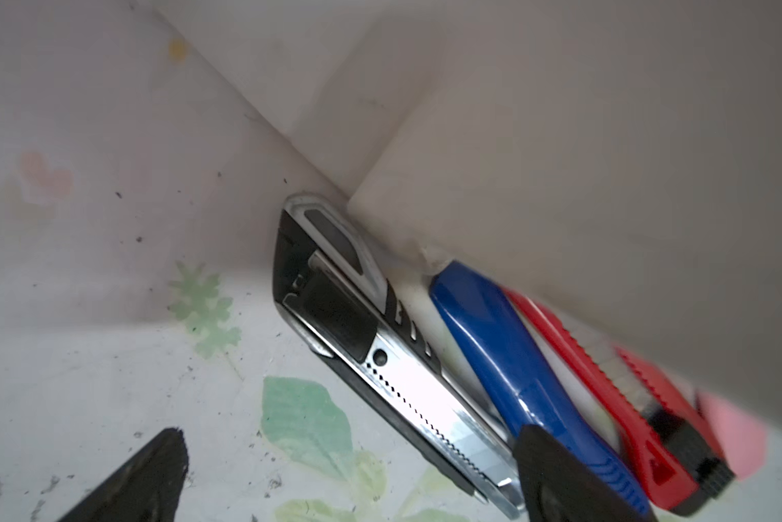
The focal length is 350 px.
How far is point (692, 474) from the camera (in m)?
0.149
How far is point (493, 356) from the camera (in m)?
0.133
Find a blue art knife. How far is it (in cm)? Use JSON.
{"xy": [512, 362], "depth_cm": 13.4}
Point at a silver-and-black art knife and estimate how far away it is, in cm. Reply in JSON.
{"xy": [383, 362], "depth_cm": 12.1}
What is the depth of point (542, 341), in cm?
14.2
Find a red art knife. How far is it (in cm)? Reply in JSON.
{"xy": [618, 398], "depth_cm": 14.4}
